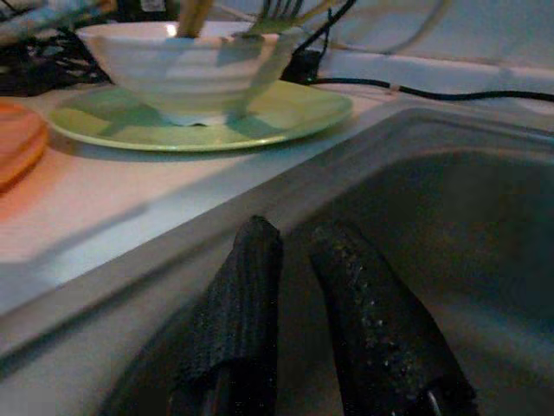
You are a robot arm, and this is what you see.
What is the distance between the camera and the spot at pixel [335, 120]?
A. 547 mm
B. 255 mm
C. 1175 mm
B.

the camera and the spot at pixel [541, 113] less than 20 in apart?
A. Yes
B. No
A.

